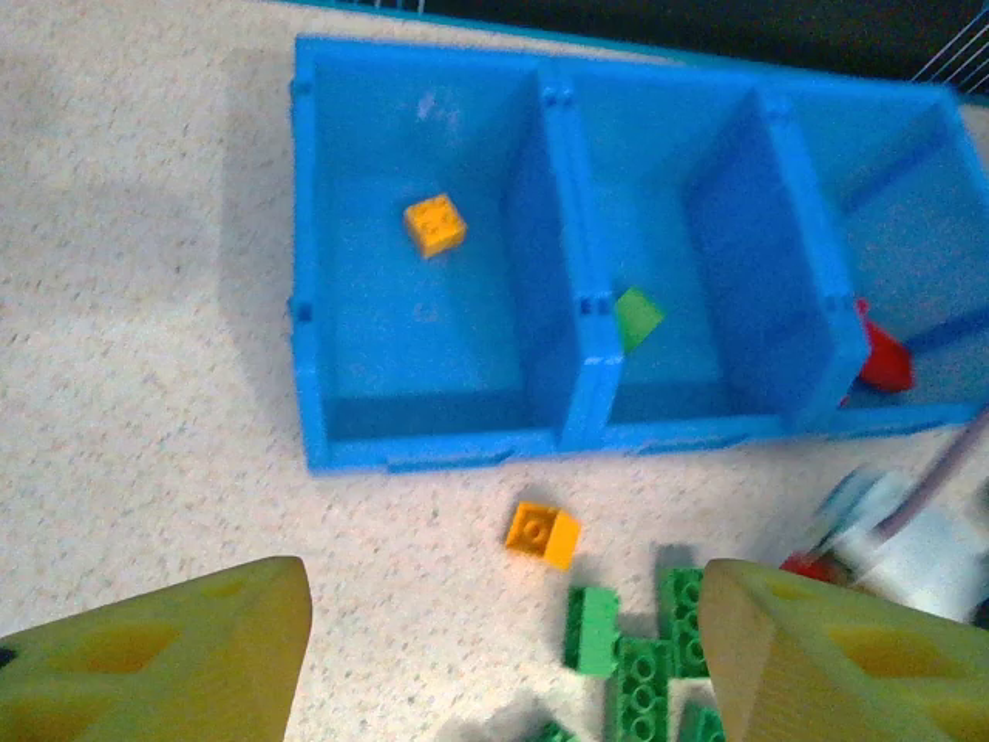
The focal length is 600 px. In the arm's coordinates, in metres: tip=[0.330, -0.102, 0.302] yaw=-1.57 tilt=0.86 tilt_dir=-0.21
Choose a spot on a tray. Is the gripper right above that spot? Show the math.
Tray: at (418, 441)
Where the gripper would land: (393, 596)
Error right in the image ~ 0.005 m
Error up in the image ~ 0.080 m
Image right, in the arm's axes = (cos(yaw), sin(yaw)) = (cos(-1.57), sin(-1.57)) = (0.001, -1.000)
Image up, in the arm's axes = (-sin(yaw), cos(yaw)) = (1.000, 0.001)
Move = error right * image right + error up * image up = 0.005 * (0.001, -1.000) + 0.080 * (1.000, 0.001) = (0.080, -0.005) m
Goal = tip + move = (0.330, -0.102) + (0.080, -0.005) = (0.410, -0.107) m
Length of the move = sqrt(0.080**2 + (-0.005)**2) = 0.080 m
Lined up (within 0.02 m)? 0.080 >= 0.02, so no
